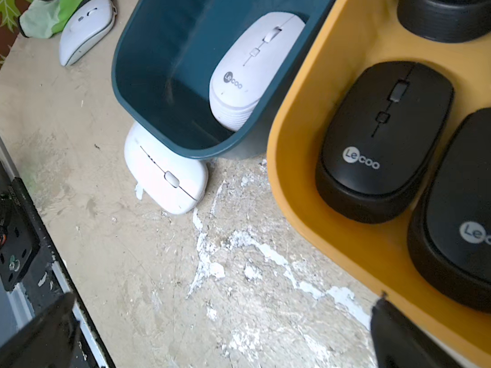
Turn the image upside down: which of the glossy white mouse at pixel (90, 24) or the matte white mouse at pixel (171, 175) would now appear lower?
the glossy white mouse

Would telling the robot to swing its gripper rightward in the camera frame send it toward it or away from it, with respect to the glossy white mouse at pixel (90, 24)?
away from it

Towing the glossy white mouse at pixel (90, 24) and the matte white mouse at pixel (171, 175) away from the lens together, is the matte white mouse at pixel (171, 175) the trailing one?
yes

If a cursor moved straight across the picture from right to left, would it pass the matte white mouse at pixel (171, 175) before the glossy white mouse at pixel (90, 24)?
yes

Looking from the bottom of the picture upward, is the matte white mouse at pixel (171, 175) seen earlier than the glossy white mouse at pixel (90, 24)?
yes

